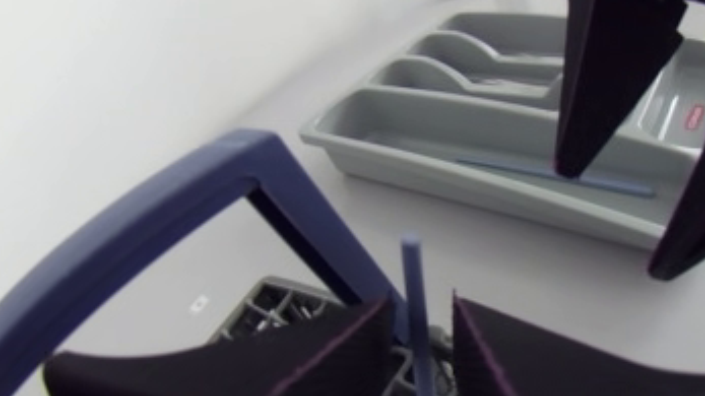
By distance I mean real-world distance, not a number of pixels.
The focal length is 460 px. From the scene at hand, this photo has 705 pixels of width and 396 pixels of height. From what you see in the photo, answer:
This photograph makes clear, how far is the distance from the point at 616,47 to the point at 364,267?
12.1 centimetres

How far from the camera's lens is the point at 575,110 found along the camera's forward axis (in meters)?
0.153

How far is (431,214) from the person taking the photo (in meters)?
0.370

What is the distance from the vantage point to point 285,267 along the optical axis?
15.52 inches

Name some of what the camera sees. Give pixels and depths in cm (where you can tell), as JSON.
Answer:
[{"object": "thin blue utensil shaft", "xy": [413, 287]}, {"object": "grey plastic drawer organizer", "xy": [421, 167], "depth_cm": 34.1}, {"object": "blue handle", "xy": [246, 183], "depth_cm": 9.7}]

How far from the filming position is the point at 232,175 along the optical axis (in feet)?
0.311

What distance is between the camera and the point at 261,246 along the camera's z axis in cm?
42.9

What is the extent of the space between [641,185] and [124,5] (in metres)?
0.642

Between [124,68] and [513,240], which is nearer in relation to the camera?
[513,240]

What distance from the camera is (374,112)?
0.473 meters

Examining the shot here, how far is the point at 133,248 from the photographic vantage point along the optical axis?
0.279 ft

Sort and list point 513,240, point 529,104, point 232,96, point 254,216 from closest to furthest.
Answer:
1. point 513,240
2. point 529,104
3. point 254,216
4. point 232,96

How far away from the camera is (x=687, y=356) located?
7.64 inches

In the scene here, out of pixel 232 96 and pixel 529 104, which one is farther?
pixel 232 96

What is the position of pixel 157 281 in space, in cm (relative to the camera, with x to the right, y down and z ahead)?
(-21.2, 8.8, 45.9)

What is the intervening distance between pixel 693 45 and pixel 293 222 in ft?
1.508

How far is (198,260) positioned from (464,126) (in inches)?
11.59

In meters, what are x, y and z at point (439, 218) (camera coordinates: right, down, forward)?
(0.069, 0.016, 0.363)
